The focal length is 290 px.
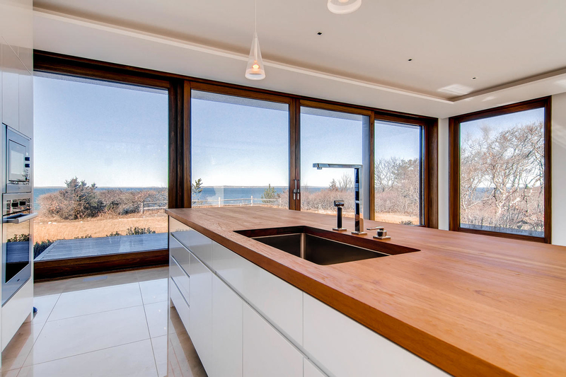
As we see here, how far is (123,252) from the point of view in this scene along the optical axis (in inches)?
146

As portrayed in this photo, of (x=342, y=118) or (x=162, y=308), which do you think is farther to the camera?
(x=342, y=118)

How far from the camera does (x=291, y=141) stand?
4793 mm

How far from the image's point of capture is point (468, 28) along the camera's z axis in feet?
10.2

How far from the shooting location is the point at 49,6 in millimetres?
2658

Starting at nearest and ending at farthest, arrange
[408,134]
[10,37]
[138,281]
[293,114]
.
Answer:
[10,37] → [138,281] → [293,114] → [408,134]

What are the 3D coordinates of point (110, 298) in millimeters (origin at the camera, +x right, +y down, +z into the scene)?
(-1662, 1061, 2752)

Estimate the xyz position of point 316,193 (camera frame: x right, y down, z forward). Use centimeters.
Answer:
(59, 9, 502)

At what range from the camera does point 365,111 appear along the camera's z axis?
5586mm

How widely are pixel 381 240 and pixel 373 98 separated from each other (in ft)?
14.6

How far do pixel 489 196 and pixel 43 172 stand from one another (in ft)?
23.8

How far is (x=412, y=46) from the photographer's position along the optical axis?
11.4ft

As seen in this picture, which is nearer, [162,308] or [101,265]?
[162,308]

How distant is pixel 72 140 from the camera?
3508 mm

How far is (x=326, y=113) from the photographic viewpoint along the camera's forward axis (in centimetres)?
524

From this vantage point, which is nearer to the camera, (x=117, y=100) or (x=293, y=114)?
(x=117, y=100)

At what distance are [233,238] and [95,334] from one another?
1.77 meters

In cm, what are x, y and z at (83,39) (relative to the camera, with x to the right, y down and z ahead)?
(-204, -153, 294)

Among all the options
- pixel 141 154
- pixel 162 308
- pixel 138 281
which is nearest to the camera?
pixel 162 308

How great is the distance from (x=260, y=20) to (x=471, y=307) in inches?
125

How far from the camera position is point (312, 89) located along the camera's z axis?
4508mm

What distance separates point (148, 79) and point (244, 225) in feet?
10.7

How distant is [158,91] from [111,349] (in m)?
3.23
